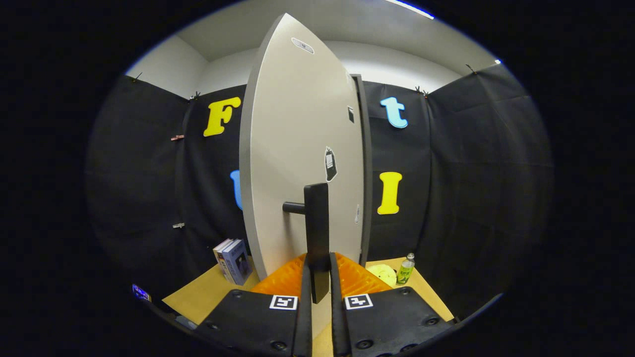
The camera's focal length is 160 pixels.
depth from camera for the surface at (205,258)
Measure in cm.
83.2 cm.

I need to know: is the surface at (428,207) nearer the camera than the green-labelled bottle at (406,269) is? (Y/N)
N

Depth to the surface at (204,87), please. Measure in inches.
Depth: 34.4 in.

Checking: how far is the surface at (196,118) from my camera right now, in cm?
The camera is 84.1 cm from the surface at (196,118).

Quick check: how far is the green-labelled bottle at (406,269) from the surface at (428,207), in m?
Close to 0.633 m.

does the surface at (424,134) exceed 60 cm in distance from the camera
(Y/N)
Y

